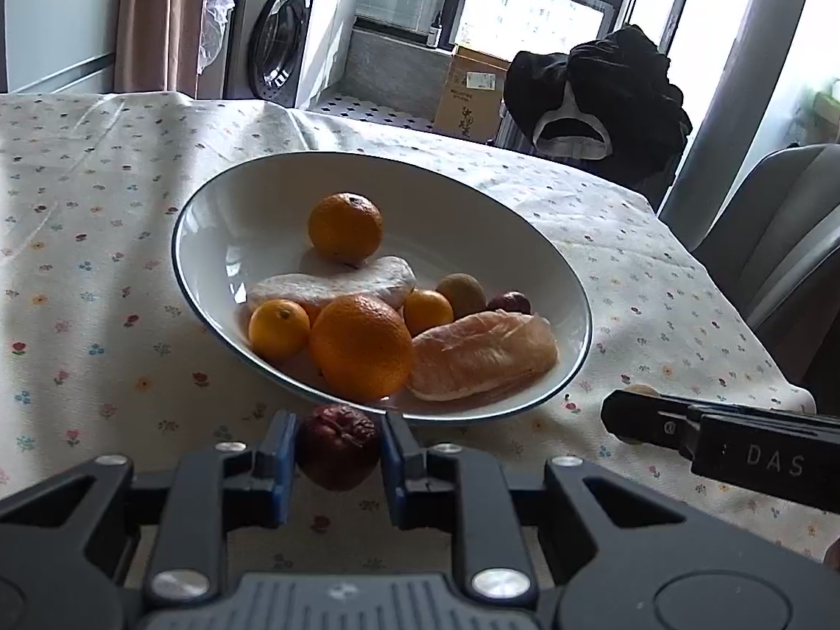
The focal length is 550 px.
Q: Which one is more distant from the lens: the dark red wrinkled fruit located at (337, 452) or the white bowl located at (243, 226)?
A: the white bowl
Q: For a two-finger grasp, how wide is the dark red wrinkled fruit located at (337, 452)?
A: 2.1 cm
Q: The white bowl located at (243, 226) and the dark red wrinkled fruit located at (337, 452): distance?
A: 17.9 cm
